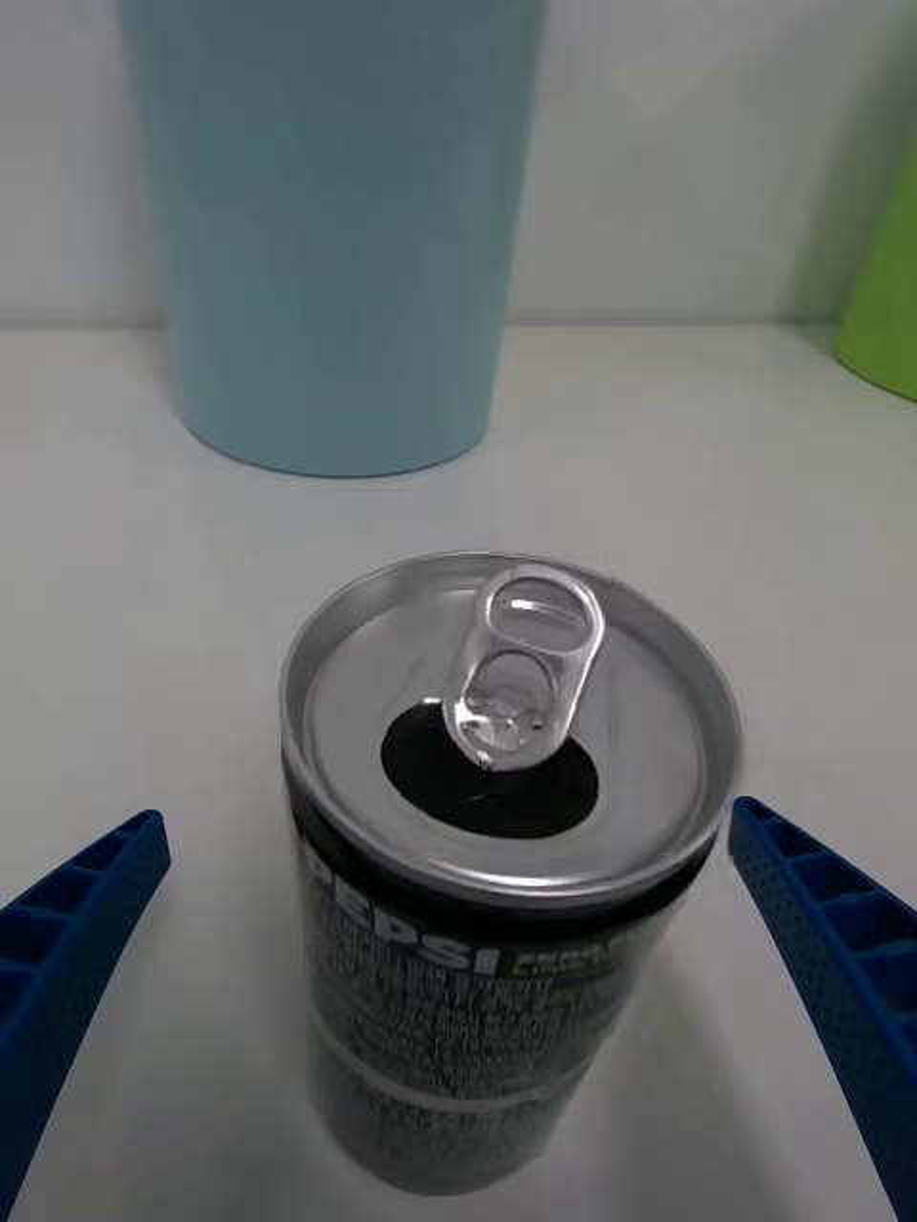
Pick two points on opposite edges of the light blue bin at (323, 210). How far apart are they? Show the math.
True size ≈ 13.7 cm
Opposite edges: (155, 239), (514, 239)
Size in the image = 514 − 155 = 359 px
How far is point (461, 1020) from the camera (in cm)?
8.1
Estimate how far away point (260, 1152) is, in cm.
12.3
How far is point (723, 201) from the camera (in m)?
0.463
